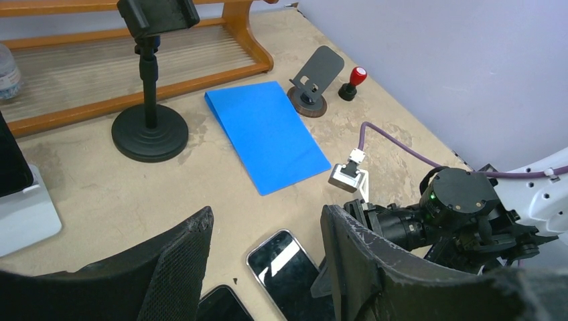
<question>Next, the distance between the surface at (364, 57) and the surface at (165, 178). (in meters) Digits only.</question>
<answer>0.666</answer>
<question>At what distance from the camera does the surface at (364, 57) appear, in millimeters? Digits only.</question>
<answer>840</answer>
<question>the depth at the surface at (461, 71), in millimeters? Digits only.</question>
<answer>677</answer>
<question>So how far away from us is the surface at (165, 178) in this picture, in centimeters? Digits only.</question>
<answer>42.8</answer>
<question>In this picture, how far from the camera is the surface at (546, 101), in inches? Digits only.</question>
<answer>23.2</answer>
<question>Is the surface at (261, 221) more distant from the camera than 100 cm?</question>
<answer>nope</answer>
